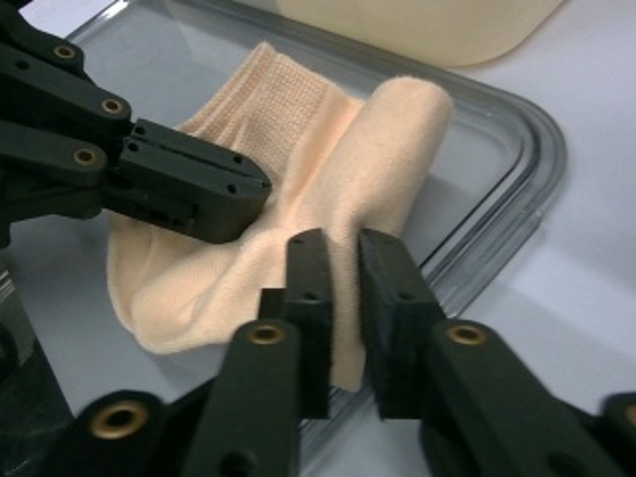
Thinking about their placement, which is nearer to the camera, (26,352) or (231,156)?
(231,156)

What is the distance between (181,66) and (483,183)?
170 millimetres

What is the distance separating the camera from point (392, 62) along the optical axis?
171 millimetres

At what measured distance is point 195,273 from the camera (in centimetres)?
10.9

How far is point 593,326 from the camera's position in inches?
4.02

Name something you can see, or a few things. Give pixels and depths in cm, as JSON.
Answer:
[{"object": "sock", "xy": [303, 110], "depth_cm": 11.4}]

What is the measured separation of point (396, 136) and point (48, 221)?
0.531 ft

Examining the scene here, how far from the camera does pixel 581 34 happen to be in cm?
15.6

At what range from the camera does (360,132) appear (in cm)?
9.8

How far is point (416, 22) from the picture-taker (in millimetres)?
154

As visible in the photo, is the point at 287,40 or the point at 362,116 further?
the point at 287,40

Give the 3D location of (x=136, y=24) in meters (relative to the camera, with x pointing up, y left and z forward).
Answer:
(0.137, 0.117, 0.272)

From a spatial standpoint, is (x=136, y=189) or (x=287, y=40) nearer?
(x=136, y=189)

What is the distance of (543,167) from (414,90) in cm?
5.5

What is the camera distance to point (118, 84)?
0.23 metres

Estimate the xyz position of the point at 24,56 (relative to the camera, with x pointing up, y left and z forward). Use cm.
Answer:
(4.8, 7.7, 11.1)

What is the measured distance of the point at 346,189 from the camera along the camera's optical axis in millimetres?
94

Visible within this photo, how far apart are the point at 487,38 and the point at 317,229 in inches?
4.15
